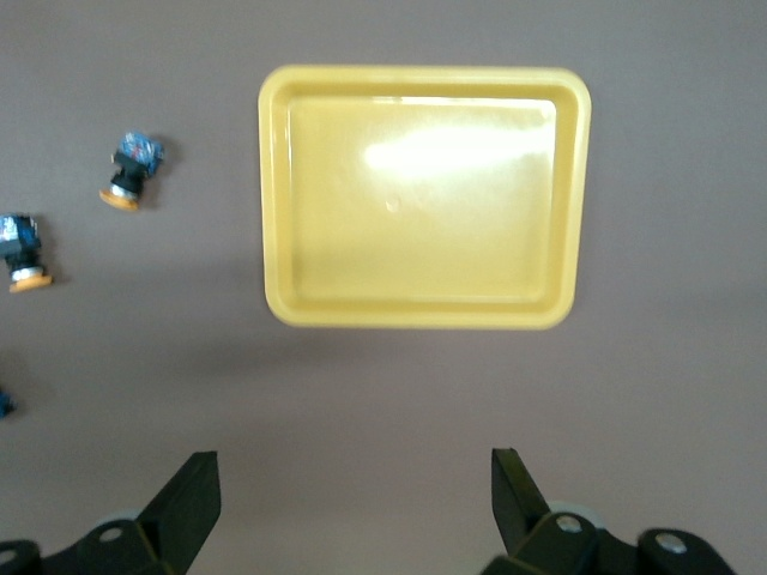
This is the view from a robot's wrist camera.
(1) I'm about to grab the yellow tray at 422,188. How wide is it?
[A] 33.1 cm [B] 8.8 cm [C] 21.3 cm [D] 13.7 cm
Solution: [A]
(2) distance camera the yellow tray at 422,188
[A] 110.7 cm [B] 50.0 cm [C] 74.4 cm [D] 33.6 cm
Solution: [B]
